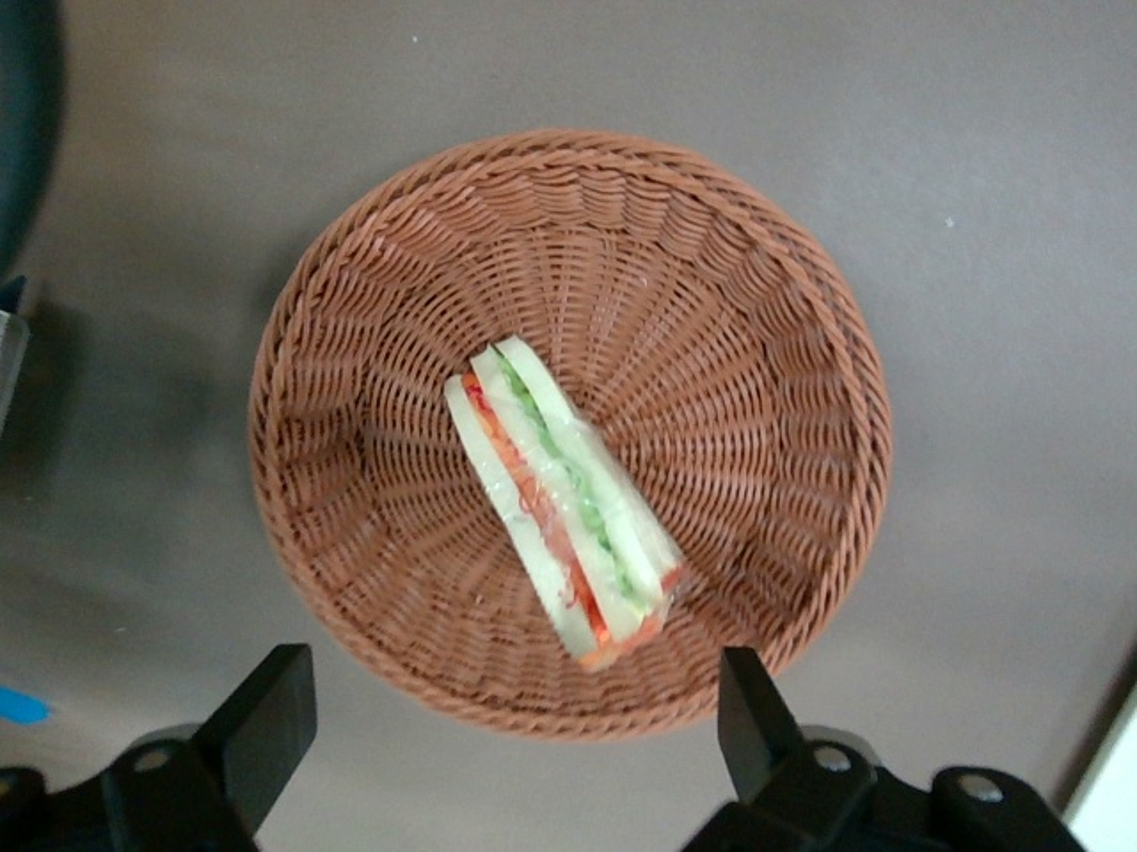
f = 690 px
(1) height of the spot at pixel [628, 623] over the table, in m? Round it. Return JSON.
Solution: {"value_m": 0.13}
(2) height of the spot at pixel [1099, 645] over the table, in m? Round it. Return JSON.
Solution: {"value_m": 0.00}
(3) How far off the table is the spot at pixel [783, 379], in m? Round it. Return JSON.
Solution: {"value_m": 0.02}
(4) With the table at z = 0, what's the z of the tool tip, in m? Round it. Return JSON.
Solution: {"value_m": 0.21}
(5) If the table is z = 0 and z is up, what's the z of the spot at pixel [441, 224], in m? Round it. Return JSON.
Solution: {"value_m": 0.03}
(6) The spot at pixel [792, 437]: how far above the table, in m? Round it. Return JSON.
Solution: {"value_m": 0.02}
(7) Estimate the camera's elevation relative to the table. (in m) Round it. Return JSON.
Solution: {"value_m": 0.35}
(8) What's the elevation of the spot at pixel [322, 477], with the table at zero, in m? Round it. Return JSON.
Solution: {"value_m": 0.03}
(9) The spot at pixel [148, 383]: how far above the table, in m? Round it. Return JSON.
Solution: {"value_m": 0.00}
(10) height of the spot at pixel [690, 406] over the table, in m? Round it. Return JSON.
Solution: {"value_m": 0.02}
